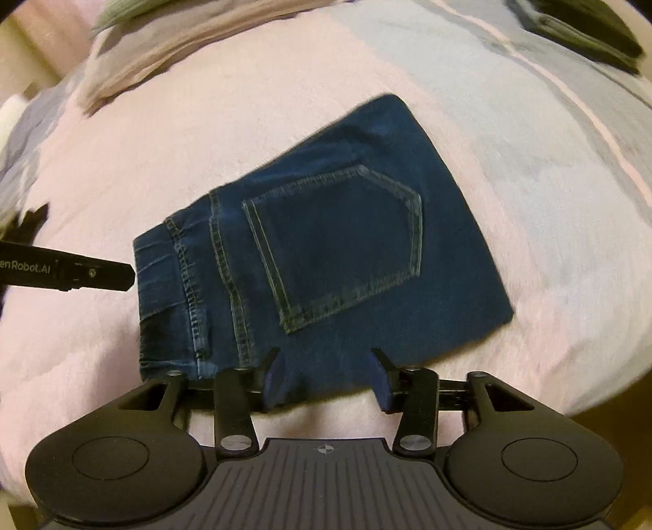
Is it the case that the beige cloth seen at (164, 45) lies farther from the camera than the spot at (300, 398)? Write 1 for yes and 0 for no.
1
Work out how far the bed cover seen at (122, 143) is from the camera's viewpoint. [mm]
423 millimetres.
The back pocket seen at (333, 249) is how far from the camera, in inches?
9.7 inches.
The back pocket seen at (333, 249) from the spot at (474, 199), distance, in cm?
14.5 centimetres.
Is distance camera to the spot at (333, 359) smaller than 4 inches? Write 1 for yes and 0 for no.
0
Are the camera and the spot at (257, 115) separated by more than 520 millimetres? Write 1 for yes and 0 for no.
0
